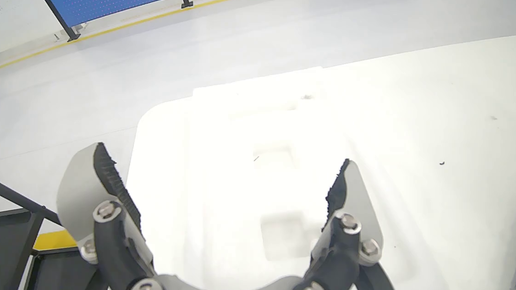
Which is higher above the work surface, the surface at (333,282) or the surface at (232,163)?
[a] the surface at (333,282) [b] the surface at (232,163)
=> a
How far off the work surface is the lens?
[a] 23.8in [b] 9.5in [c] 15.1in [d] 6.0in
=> b
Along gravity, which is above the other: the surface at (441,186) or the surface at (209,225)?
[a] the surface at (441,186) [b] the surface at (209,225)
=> b
